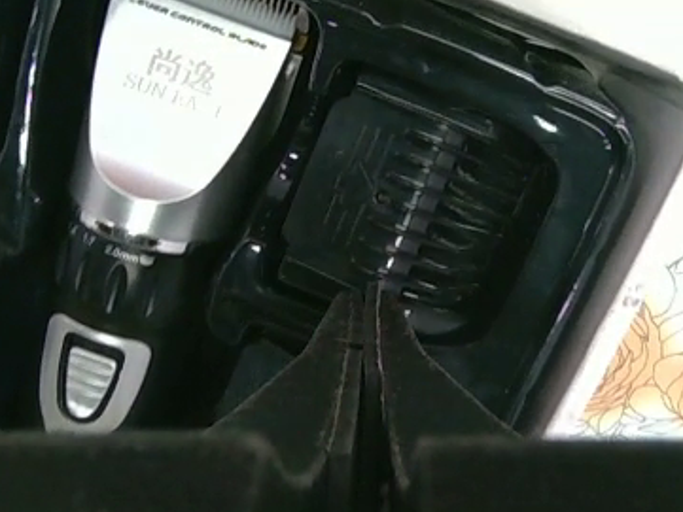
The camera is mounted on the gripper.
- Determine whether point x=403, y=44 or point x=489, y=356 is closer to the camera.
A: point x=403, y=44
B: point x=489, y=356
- A
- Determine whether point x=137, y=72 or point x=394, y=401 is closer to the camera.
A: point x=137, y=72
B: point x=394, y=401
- B
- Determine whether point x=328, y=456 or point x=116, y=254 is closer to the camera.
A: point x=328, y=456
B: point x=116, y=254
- A
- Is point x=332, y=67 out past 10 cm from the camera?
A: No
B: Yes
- B
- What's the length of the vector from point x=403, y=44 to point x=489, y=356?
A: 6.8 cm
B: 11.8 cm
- A
